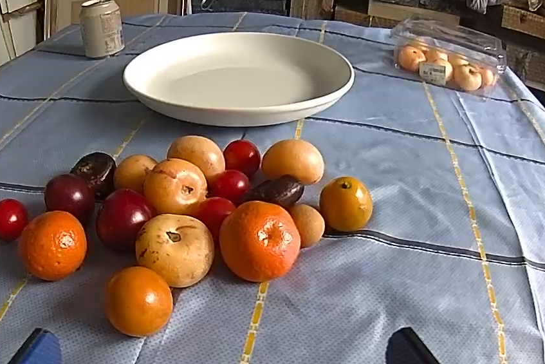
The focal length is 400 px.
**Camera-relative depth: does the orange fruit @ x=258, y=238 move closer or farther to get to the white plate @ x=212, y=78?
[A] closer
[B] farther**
[B]

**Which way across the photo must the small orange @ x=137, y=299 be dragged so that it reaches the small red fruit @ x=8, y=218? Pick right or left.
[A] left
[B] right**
[A]

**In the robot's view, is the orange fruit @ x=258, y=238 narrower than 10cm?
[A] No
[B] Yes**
[B]

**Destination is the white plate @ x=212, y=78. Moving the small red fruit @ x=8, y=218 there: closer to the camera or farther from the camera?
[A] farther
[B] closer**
[A]

